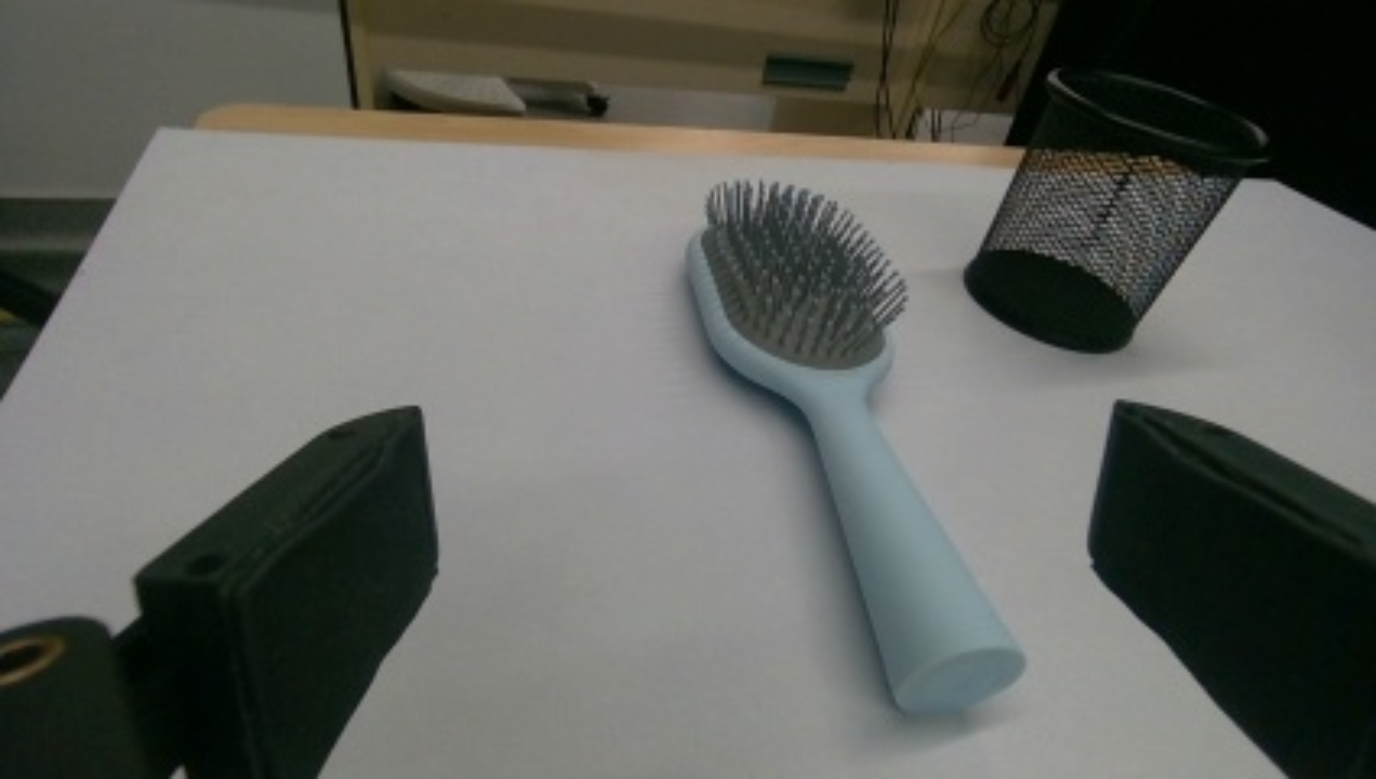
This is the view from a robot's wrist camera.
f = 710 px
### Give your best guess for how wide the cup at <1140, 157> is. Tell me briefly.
Looks like 7.6 cm.

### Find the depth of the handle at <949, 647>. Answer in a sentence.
I'd say 15.7 cm.

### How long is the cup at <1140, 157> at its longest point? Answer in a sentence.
That's around 12.7 cm.

